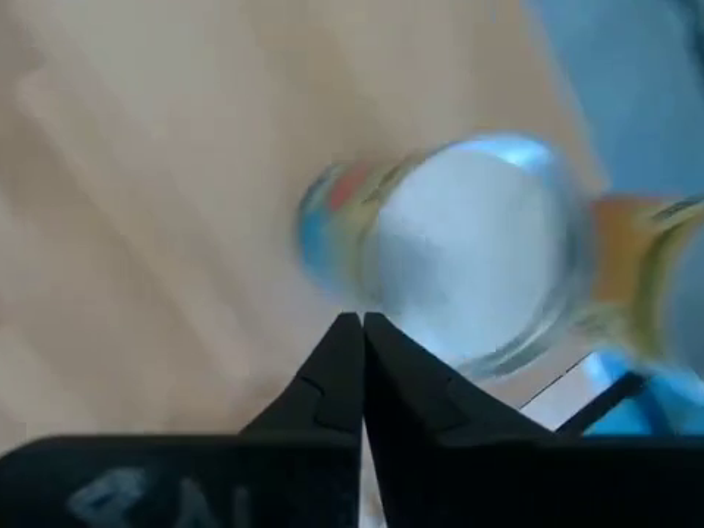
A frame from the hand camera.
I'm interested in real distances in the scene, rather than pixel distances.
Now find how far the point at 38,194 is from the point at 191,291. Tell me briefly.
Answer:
12.2 cm or so.
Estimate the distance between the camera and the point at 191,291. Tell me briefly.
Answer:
34.7 cm from the camera.
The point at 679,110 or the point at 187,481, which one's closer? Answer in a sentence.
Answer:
I'd say the point at 187,481.
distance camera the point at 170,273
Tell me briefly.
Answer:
Somewhere near 34.0 cm.
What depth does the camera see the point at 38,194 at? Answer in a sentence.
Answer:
Its depth is about 30.5 cm.
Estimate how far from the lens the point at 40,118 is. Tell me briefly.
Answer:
Somewhere near 29.8 cm.
